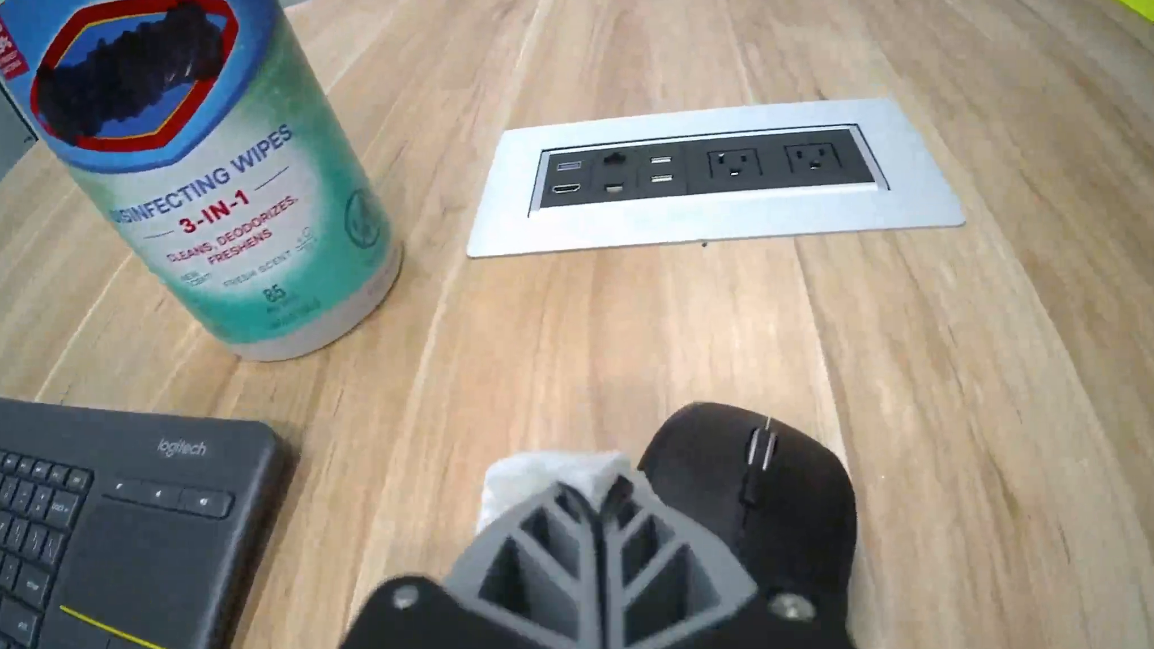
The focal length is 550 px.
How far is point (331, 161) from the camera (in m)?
0.224
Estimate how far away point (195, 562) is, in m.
0.176
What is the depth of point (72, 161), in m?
0.162
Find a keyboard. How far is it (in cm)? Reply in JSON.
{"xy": [77, 545], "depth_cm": 18.4}
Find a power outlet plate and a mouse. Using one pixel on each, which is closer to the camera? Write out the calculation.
Power outlet plate: pixel (832, 163), depth ≈ 28.7 cm
Mouse: pixel (746, 475), depth ≈ 15.1 cm
Depths: 15.1 < 28.7
Answer: mouse
